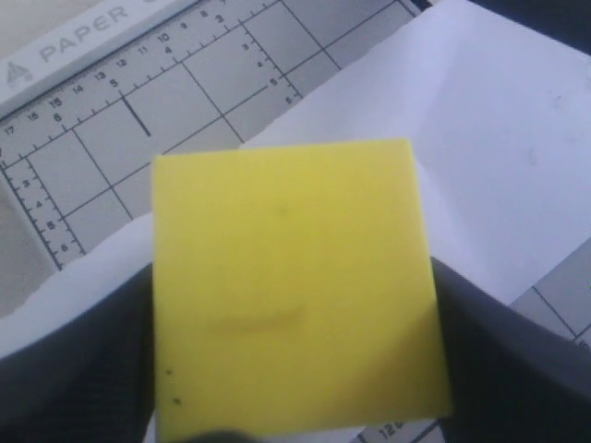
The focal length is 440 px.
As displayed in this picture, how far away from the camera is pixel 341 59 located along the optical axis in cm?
18.4

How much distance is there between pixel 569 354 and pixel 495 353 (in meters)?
0.011

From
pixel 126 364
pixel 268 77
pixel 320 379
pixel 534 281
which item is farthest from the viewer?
pixel 268 77

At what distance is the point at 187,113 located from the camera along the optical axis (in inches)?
6.99

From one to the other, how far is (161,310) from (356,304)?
43mm

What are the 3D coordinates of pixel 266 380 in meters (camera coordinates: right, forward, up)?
(-0.003, 0.066, -0.026)

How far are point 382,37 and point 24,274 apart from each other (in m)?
0.166

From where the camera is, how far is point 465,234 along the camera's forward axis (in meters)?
0.162

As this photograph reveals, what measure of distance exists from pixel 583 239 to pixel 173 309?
0.146 meters

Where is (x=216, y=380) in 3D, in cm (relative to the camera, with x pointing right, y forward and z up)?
(-1.1, 6.5, -2.6)

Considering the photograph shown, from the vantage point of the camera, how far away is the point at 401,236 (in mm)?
103

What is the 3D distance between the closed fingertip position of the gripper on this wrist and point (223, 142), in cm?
7.7

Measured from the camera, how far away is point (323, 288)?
0.098 m

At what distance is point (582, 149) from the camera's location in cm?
16.8

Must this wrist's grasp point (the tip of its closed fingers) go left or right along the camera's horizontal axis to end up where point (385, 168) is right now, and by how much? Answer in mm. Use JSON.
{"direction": "right", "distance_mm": 24}

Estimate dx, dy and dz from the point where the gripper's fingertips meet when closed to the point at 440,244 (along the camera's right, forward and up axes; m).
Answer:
(0.055, 0.040, 0.013)

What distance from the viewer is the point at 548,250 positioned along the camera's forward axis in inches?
6.32

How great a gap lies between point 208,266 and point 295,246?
0.067 ft

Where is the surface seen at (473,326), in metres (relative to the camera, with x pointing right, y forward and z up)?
(0.036, 0.087, -0.024)

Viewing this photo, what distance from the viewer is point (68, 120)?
0.176 m

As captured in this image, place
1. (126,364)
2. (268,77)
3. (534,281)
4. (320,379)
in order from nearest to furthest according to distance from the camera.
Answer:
(320,379)
(126,364)
(534,281)
(268,77)

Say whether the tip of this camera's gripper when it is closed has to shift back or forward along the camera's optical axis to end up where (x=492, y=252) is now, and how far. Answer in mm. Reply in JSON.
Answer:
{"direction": "forward", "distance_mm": 39}

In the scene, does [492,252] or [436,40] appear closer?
[492,252]

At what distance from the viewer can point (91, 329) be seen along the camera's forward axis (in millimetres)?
87

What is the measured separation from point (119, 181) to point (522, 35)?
17.0cm

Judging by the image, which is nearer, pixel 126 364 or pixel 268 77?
pixel 126 364

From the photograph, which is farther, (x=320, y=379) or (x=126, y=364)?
(x=126, y=364)
